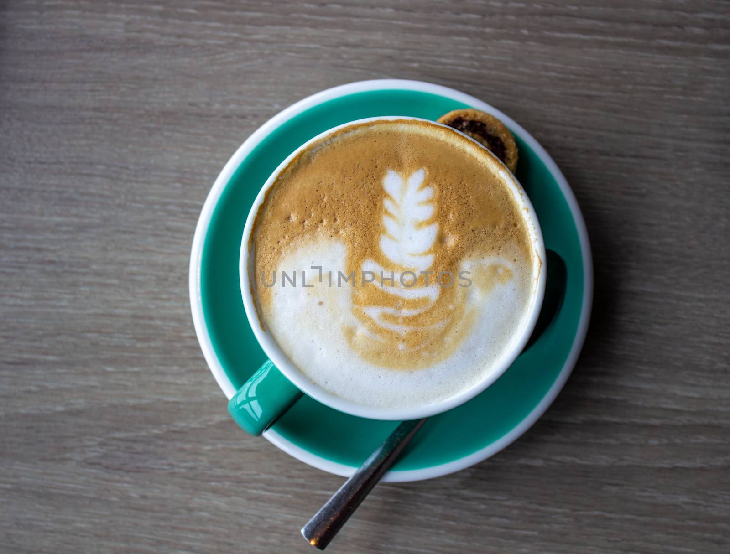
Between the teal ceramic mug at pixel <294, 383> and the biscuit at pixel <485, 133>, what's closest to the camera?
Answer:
the teal ceramic mug
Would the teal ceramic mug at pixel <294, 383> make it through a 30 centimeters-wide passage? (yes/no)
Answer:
yes
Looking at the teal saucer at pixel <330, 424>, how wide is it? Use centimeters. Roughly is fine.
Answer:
16 centimeters
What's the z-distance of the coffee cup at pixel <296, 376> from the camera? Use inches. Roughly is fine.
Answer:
10 inches
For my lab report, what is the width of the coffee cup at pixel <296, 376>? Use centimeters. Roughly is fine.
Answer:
10 centimeters
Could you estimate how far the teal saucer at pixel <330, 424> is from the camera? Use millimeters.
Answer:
288 millimeters
